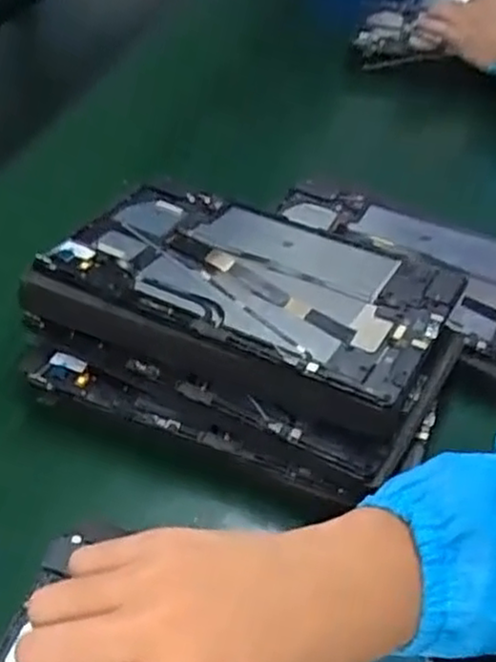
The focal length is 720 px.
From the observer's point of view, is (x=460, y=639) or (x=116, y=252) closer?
(x=460, y=639)

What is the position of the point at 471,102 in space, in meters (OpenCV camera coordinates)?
(0.245, -0.240, 0.864)

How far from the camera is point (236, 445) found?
41.6 centimetres

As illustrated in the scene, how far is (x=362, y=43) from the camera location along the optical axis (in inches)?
35.45

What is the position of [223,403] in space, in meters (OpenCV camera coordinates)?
(-0.015, 0.045, 0.418)

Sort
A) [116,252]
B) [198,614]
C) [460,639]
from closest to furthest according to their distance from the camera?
[198,614]
[460,639]
[116,252]

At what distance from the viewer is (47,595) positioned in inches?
10.78

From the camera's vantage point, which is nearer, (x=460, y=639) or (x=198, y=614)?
(x=198, y=614)

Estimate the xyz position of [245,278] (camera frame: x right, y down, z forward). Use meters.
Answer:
(-0.002, -0.029, 0.470)

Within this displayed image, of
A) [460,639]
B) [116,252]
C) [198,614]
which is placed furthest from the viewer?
[116,252]

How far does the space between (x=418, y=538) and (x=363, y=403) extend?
10.2cm

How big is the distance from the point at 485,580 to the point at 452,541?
21 mm

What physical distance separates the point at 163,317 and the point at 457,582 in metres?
0.226

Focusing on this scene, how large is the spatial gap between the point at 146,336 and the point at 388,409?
0.149 m

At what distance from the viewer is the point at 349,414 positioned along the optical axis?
392mm

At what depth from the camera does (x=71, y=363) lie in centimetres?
45.3

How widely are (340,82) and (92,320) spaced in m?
0.604

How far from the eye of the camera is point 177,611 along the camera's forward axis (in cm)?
25.5

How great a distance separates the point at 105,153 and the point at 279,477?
2.293 feet

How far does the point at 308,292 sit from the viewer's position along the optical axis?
0.465 metres

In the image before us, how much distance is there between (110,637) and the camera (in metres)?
0.254

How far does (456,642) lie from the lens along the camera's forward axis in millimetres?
290

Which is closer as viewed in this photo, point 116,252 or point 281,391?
point 281,391
